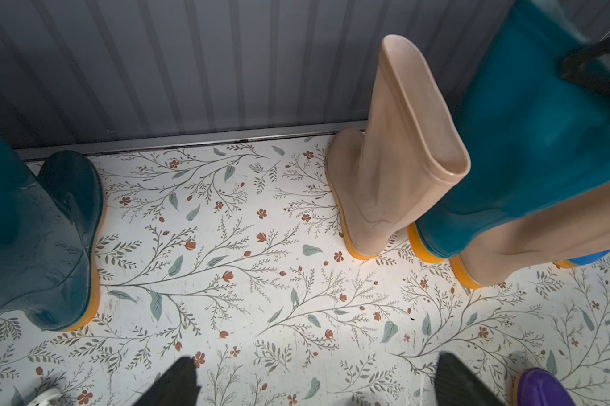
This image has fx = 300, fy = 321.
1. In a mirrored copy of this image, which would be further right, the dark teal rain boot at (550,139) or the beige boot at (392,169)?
the beige boot
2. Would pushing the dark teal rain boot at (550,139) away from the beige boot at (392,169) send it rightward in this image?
yes
